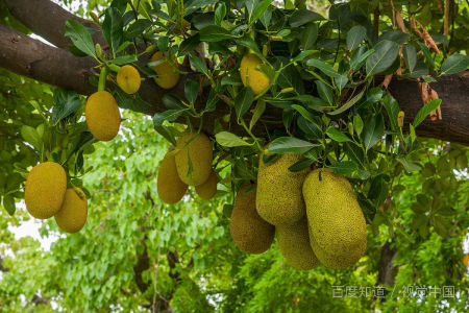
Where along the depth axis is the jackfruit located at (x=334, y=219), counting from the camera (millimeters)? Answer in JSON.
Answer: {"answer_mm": 2639}
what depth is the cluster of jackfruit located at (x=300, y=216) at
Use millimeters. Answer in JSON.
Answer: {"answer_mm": 2841}
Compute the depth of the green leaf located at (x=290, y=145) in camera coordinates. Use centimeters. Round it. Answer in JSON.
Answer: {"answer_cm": 269}
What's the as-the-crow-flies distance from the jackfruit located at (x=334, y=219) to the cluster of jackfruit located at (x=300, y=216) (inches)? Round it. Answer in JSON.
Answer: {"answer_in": 9}
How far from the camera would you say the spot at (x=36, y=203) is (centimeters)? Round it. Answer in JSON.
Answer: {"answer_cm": 287}
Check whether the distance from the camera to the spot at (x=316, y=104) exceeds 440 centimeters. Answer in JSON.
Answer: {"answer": false}
